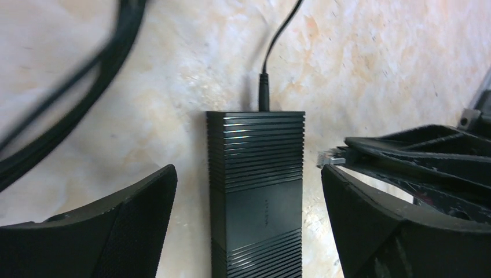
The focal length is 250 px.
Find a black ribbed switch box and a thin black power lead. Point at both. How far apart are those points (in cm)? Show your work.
Black ribbed switch box: pixel (255, 138), depth ≈ 16.1 cm
Thin black power lead: pixel (263, 76), depth ≈ 17.4 cm
Difference in the image plane ≈ 4.3 cm
Depth difference = 17.4 - 16.1 = 1.3 cm
Straight-line distance = √(difference in the image plane² + depth difference²) = √(4.3² + 1.3²) = 4.5 cm
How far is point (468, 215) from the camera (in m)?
0.149
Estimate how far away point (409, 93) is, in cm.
30.2
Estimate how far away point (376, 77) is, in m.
0.265
